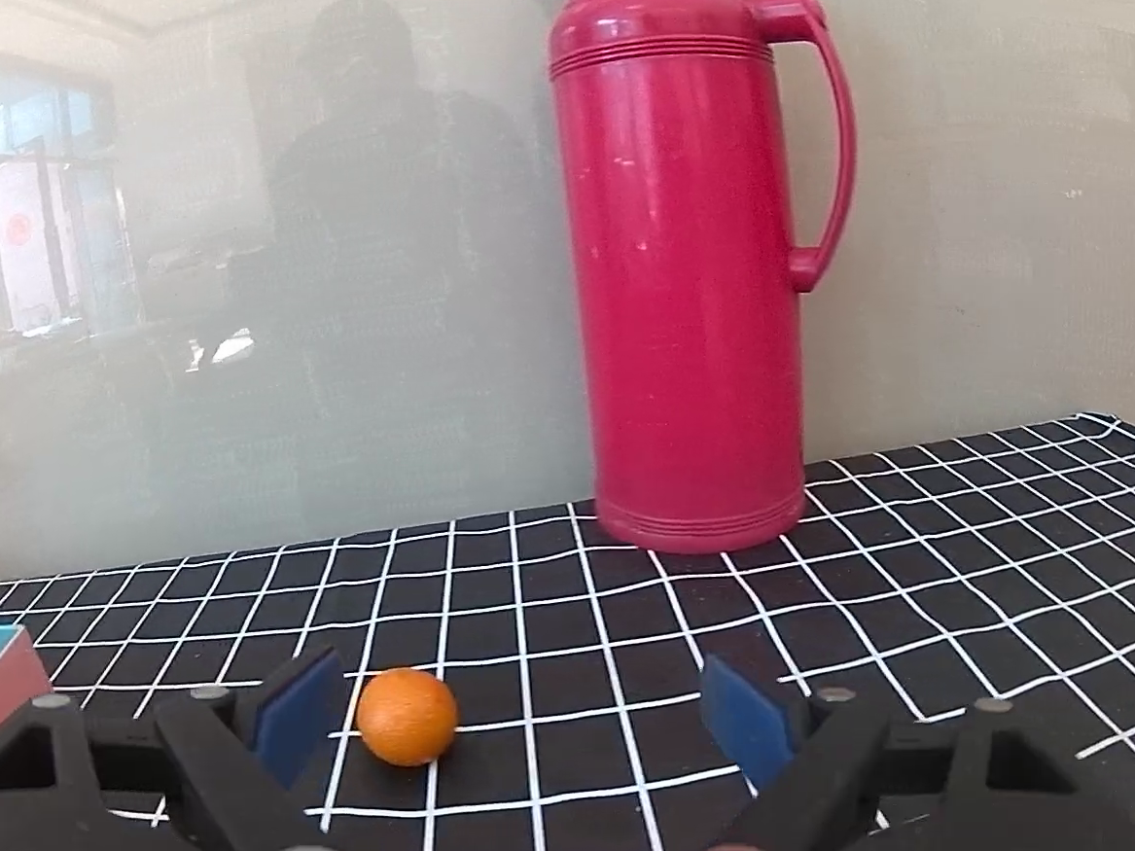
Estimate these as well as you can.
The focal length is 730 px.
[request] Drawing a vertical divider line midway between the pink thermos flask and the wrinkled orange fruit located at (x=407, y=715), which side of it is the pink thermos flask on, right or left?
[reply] right
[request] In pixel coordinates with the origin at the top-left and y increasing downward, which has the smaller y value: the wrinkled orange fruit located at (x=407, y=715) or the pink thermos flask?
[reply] the pink thermos flask
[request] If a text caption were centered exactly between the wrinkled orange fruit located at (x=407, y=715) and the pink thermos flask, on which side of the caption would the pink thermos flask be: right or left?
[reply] right
